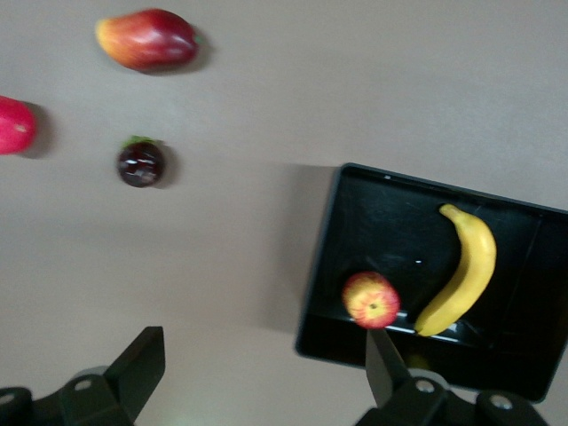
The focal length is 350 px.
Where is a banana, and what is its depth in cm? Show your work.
Position in the image: (472, 275)
Edges: (448, 325), (472, 214)
Size in the image = √((472 - 448)² + (325 - 214)²) = 114 px
True size ≈ 15.7 cm
Depth = focal length × true size / size in the image = 350 × 15.7 / 114 = 48.2 cm
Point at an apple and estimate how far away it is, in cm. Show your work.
Position in the image: (371, 301)
Edges: (352, 275), (389, 324)
Size in the image = √((389 - 352)² + (324 - 275)²) = 61 px
True size ≈ 7.8 cm
Depth = focal length × true size / size in the image = 350 × 7.8 / 61 = 44.8 cm
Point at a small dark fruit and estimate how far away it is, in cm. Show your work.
Position in the image: (140, 163)
Edges: (130, 185), (153, 140)
Size in the image = √((153 - 130)² + (185 - 140)²) = 51 px
True size ≈ 6.6 cm
Depth = focal length × true size / size in the image = 350 × 6.6 / 51 = 45.3 cm
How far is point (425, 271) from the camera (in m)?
0.499
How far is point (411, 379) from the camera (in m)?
0.111
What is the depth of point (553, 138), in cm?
45.8
